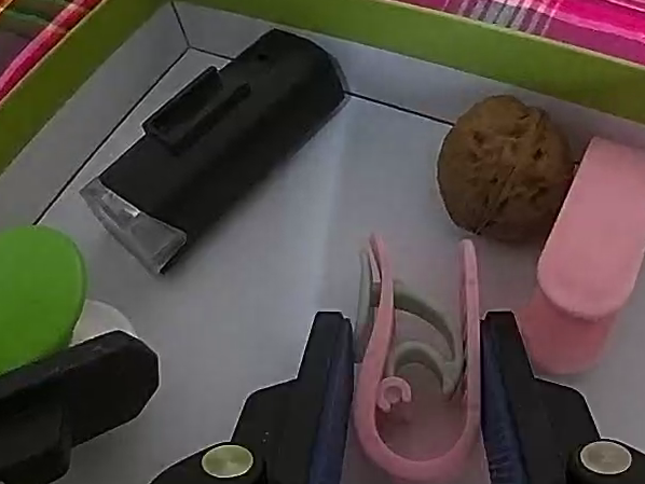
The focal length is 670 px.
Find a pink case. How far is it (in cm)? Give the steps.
Pixel: (593, 253)
Opposite edges: (547, 242), (637, 278)
Apparent span = sqrt((637 - 547)^2 + (278 - 242)^2) = 97 px
True span ≈ 1.8 cm
Depth = focal length * true span / apparent span = 670 * 1.8 / 97 = 12.4 cm
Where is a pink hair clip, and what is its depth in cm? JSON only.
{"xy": [396, 429], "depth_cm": 11.5}
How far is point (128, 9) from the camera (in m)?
0.17
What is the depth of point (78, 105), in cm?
16.2
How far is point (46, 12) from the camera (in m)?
0.22
